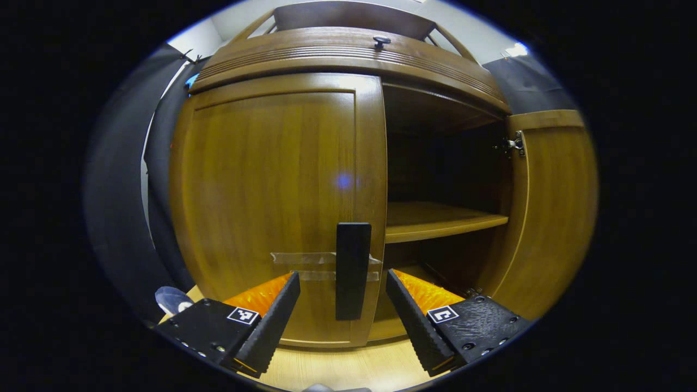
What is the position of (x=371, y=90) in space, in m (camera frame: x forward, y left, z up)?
(0.156, -0.028, 0.134)

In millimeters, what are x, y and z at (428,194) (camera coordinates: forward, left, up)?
(495, -254, 13)

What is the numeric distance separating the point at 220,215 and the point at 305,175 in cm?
11.0

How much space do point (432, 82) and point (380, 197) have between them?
0.624 feet

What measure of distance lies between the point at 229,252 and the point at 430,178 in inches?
20.82

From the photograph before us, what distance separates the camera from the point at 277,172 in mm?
157

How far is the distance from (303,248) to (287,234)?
0.023 m

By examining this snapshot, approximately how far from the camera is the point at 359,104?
0.157 m

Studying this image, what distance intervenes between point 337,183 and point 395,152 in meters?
0.388

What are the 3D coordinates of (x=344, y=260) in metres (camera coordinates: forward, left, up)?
(0.149, 0.001, -0.064)

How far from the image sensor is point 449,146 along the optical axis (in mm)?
379

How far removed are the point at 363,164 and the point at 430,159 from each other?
0.409 meters

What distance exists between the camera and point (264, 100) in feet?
0.471

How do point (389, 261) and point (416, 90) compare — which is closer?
point (416, 90)

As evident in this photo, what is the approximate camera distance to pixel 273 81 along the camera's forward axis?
14.1cm

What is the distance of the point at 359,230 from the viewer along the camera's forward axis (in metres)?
0.147

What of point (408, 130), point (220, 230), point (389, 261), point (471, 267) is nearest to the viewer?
point (220, 230)

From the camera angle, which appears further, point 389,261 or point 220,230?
point 389,261

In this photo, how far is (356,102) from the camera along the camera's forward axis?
0.157m

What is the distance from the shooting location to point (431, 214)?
281 mm

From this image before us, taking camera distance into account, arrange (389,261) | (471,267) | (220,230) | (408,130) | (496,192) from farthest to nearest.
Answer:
(389,261) > (408,130) > (471,267) > (496,192) > (220,230)

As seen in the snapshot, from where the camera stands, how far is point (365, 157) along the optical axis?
16.4 cm

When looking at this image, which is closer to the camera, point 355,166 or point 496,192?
point 355,166
